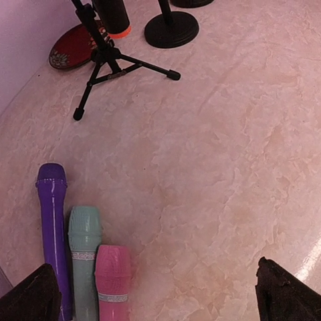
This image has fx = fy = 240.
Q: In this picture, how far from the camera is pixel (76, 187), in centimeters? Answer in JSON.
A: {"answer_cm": 34.7}
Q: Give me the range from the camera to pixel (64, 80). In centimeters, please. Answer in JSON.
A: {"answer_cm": 44.8}
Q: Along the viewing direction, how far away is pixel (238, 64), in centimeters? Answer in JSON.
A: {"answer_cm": 36.1}
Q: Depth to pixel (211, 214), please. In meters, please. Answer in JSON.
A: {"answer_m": 0.288}
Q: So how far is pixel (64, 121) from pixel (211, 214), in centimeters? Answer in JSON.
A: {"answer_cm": 29.8}
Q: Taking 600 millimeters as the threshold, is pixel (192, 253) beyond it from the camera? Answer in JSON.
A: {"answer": false}
